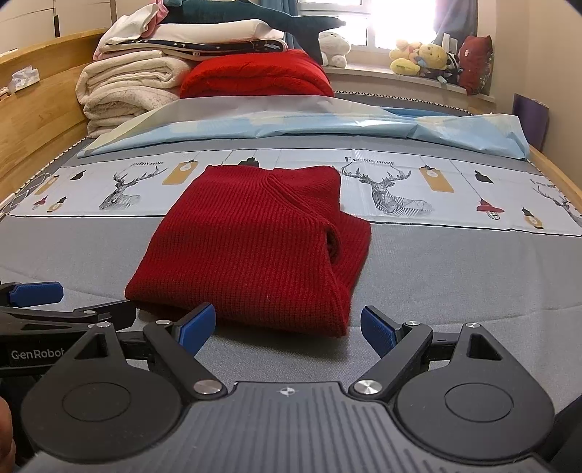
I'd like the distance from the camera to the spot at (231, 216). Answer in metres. 0.330 m
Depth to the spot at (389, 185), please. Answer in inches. 21.3 in
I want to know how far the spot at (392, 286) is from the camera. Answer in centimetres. 34.3 cm
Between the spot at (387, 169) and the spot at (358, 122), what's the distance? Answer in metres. 0.291 m
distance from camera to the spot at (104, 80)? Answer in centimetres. 87.5 cm
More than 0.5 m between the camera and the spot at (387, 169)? yes
